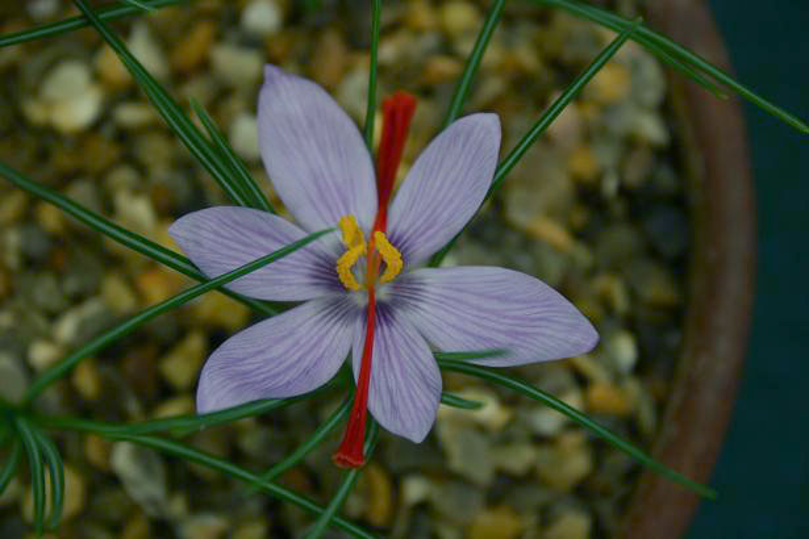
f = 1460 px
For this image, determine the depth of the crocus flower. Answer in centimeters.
23.8 centimetres

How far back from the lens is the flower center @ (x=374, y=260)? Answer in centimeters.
23.8 centimetres

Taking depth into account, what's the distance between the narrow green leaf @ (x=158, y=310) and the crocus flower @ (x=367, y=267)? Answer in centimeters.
3.6 centimetres

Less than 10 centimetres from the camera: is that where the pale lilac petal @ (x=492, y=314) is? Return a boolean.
false

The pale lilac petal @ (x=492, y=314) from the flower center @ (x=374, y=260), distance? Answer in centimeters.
2.1 centimetres

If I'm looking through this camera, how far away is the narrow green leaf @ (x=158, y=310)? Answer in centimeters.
22.1 centimetres

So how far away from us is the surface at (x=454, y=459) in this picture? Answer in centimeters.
33.3 centimetres

